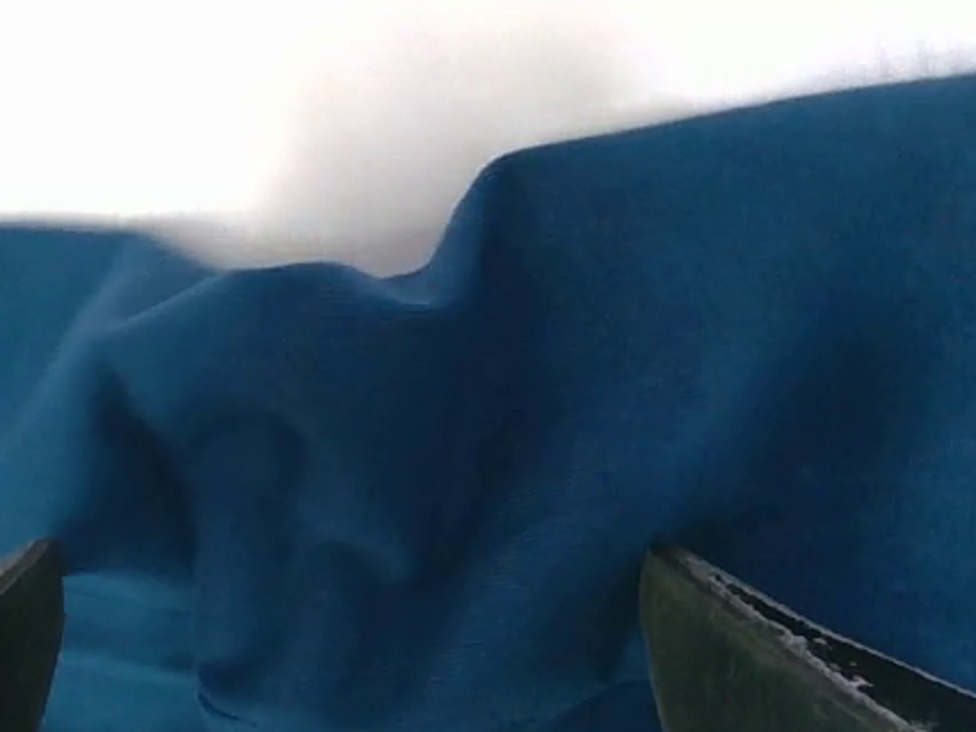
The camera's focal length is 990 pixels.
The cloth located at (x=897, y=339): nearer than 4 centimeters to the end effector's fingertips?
nope
